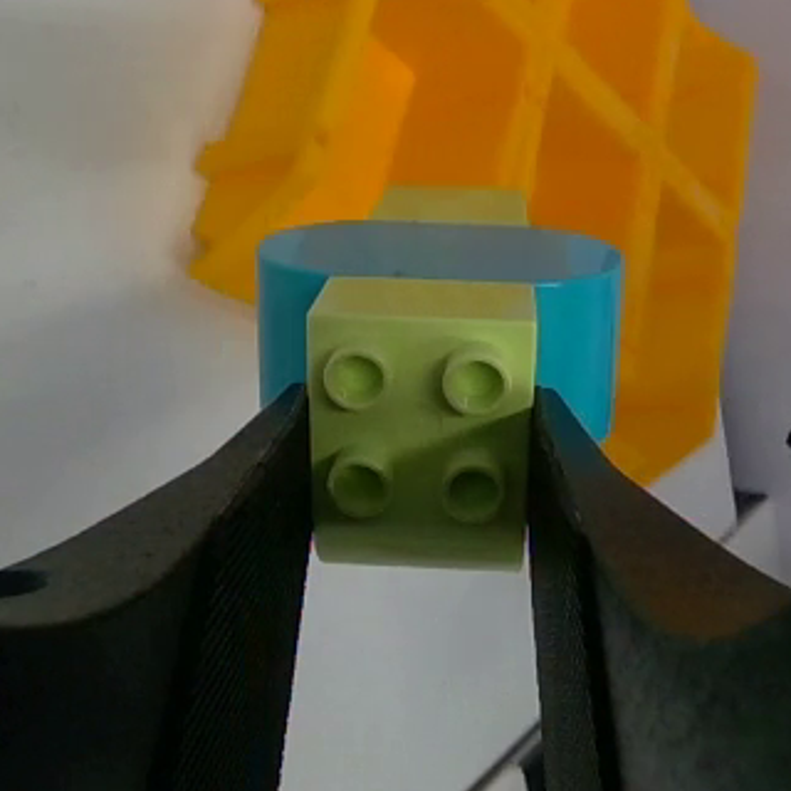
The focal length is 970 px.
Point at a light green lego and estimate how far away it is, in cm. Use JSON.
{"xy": [421, 364], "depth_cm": 13.0}
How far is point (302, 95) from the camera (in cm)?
38.9
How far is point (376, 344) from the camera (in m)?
0.129
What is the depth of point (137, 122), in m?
0.394
